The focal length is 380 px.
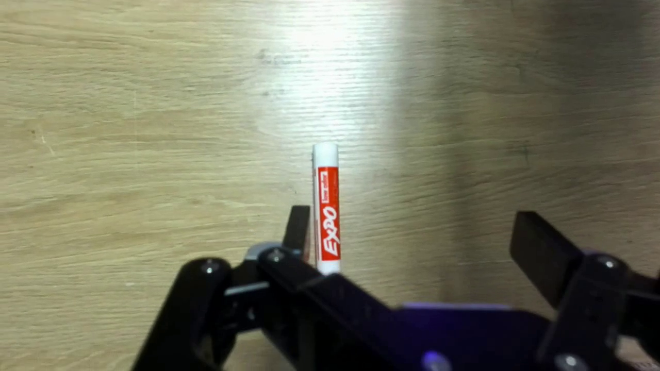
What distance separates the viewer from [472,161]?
28.8 cm

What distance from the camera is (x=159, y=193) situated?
0.909ft

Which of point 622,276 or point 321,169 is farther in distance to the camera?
point 321,169

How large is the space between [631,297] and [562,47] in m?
0.259

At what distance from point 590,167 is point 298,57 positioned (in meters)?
0.240

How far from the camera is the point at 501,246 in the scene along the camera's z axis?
0.283 metres

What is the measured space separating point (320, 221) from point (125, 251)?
0.143 metres

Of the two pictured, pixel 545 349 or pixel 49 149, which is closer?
pixel 545 349

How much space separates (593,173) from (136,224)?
0.345m

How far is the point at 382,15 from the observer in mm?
298

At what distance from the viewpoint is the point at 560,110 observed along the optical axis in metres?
0.295

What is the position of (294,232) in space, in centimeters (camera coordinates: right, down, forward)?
(-1.4, 1.7, 13.8)

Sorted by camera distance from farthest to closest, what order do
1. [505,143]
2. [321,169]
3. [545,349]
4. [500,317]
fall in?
[505,143], [321,169], [500,317], [545,349]

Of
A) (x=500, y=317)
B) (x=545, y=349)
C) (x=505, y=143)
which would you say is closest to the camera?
(x=545, y=349)

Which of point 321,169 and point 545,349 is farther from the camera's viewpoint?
point 321,169

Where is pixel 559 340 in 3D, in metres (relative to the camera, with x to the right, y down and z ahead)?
(0.046, 0.031, 0.076)

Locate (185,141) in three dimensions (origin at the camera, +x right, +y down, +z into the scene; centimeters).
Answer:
(-10.9, -3.4, 28.1)

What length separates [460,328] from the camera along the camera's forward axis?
3.60 inches

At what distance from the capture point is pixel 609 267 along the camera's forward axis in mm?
112

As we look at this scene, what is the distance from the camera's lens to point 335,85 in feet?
0.951

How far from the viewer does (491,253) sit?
0.282 metres

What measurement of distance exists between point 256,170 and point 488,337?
219 mm

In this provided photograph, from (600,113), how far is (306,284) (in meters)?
0.304
